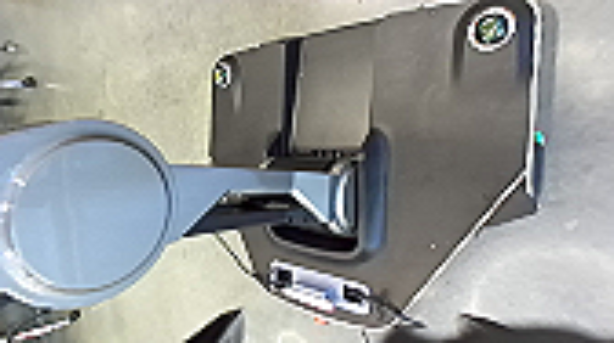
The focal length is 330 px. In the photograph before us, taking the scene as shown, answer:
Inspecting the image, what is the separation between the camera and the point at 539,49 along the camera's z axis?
0.423 m

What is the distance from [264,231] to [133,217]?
0.465m

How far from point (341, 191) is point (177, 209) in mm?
275

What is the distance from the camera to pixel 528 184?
436mm

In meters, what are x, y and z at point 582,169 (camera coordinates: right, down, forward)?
(0.524, -0.003, 0.623)

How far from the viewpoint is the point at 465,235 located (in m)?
0.468

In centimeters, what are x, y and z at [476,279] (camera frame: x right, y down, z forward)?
(38.7, 24.5, 74.6)

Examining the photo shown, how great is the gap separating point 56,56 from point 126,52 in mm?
729

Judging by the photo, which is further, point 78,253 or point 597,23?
point 597,23

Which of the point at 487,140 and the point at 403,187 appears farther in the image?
the point at 403,187

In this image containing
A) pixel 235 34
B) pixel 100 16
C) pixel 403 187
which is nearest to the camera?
pixel 403 187

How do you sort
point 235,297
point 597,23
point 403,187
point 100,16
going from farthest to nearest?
1. point 100,16
2. point 235,297
3. point 597,23
4. point 403,187

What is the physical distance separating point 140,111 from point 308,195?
1.246 m

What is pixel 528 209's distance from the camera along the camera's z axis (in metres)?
0.474

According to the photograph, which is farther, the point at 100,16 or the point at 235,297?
the point at 100,16

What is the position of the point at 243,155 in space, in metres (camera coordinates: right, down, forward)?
(-0.142, -0.037, 0.743)

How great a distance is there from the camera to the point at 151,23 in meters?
1.307

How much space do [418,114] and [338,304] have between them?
355mm

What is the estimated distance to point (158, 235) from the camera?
0.263 meters

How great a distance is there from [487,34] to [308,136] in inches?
13.87

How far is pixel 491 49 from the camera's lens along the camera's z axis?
44.7 centimetres

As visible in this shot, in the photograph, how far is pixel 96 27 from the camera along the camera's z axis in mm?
1542

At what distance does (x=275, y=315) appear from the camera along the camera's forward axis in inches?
45.21
